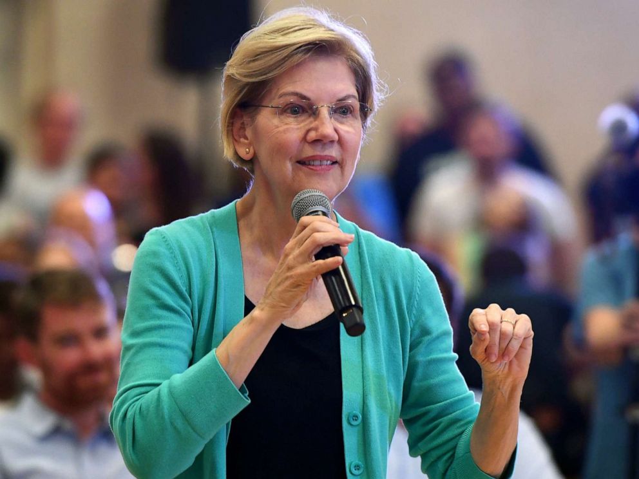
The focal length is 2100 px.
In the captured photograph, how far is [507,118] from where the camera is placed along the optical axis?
40.4 ft

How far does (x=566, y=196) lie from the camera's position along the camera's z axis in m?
14.6

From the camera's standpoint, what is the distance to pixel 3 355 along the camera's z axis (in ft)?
23.4

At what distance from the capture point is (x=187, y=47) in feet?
51.4

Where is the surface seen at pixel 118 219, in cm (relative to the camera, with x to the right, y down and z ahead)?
(-119, -12, 1241)

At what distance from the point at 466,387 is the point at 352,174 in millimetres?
489

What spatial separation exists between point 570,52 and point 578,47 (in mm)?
88

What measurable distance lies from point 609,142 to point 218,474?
413cm

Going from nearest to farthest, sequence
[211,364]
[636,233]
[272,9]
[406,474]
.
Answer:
[211,364] → [406,474] → [636,233] → [272,9]

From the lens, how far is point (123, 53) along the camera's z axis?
1714 centimetres

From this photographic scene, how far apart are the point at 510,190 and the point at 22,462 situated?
5306 millimetres

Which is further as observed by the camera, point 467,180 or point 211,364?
point 467,180

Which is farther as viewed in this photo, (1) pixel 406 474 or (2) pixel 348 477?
(1) pixel 406 474

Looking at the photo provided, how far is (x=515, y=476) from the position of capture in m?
6.46

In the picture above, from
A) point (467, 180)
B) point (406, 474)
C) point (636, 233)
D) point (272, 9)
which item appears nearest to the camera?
point (406, 474)

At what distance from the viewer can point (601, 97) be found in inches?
633

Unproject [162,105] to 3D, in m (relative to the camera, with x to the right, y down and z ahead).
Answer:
(-1.27, -1.09, 17.00)

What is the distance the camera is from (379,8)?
16.9 meters

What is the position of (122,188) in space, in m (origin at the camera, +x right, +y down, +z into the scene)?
(-1.21, -0.31, 12.88)

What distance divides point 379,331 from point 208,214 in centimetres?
44

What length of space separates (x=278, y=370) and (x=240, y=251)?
0.31 meters

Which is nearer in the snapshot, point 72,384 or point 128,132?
point 72,384

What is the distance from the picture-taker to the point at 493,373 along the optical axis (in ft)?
12.3
